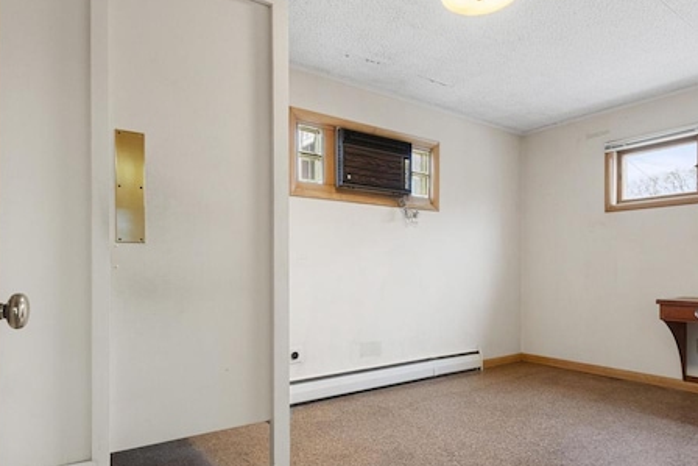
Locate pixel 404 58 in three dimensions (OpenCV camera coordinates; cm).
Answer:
(42, -124, 329)

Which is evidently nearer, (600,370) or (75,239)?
(75,239)

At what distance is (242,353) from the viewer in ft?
5.98

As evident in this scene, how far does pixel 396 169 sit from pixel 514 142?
177 centimetres

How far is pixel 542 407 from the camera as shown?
9.83 feet

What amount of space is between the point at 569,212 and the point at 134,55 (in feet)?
13.2

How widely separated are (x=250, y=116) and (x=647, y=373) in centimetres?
387

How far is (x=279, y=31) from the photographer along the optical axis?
1.98 m

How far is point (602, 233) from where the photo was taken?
159 inches

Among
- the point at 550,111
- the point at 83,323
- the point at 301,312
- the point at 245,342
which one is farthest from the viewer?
the point at 550,111

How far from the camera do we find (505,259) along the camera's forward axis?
4646 mm

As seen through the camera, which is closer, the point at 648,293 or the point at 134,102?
the point at 134,102

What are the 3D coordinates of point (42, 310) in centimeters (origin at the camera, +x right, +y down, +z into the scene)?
(-96, 26, 149)

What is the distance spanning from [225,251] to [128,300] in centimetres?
38

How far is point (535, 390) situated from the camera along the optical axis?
345 cm

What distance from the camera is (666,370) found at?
3.46m

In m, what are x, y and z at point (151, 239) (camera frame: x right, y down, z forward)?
(-0.72, 0.03, 1.72)

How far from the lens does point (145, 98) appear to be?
1.73 metres

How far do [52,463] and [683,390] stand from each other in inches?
165

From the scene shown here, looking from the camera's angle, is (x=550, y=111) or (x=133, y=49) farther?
(x=550, y=111)

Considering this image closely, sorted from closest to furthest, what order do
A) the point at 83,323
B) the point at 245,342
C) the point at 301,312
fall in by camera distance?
the point at 83,323 < the point at 245,342 < the point at 301,312

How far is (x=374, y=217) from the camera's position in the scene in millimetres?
3817

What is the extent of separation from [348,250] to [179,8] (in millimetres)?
2193
